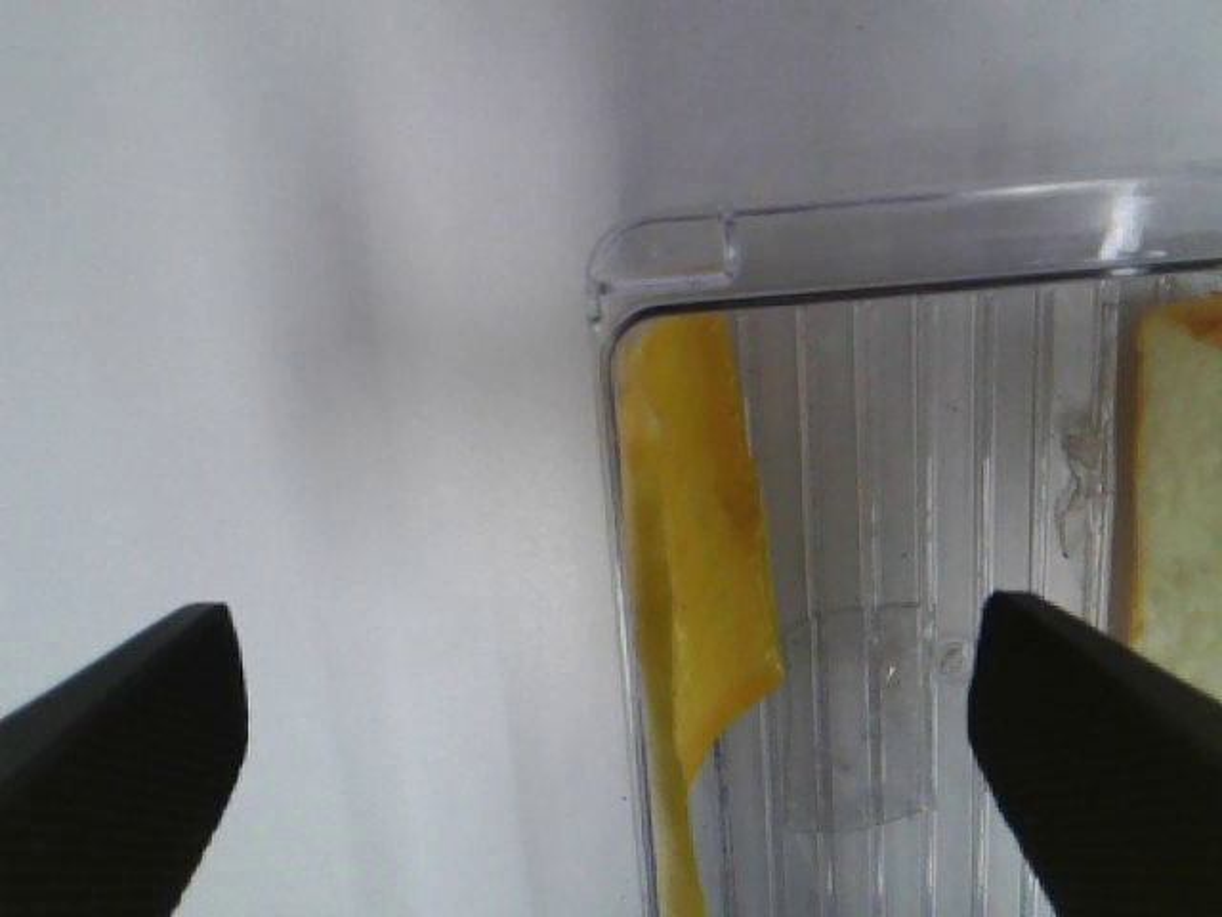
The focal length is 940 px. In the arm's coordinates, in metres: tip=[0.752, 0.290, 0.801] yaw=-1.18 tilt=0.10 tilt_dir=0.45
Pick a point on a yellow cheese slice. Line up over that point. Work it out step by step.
Yellow cheese slice: at (694, 514)
Where the gripper would land: (603, 481)
Error right in the picture ~ 0.015 m
Error up in the picture ~ 0.007 m (as if seen from straight overhead; perspective puts the point's pixel below the landing spot)
Picture right, in the arm's axes = (cos(yaw), sin(yaw)) = (cos(-1.18), sin(-1.18)) = (0.381, -0.925)
Picture up, in the arm's axes = (-sin(yaw), cos(yaw)) = (0.925, 0.381)
Move = error right * picture right + error up * picture up = 0.015 * (0.381, -0.925) + 0.007 * (0.925, 0.381) = (0.012, -0.011) m
Target = tip + move = (0.752, 0.290) + (0.012, -0.011) = (0.764, 0.279) m
Length of the move = sqrt(0.012**2 + (-0.011)**2) = 0.016 m
Already lined up (within 0.02 m)? 0.016 < 0.02, so yes
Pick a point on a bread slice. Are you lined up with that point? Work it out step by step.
Bread slice: at (1177, 583)
Where the gripper would land: (603, 481)
Error right in the picture ~ 0.104 m
Error up in the picture ~ -0.009 m
Picture right, in the arm's axes = (cos(yaw), sin(yaw)) = (cos(-1.18), sin(-1.18)) = (0.381, -0.925)
Picture up, in the arm's axes = (-sin(yaw), cos(yaw)) = (0.925, 0.381)
Move = error right * picture right + error up * picture up = 0.104 * (0.381, -0.925) + (-0.009) * (0.925, 0.381) = (0.031, -0.100) m
Target = tip + move = (0.752, 0.290) + (0.031, -0.100) = (0.783, 0.190) m
Length of the move = sqrt(0.031**2 + (-0.100)**2) = 0.105 m
Lined up (within 0.02 m)? 0.105 >= 0.02, so no
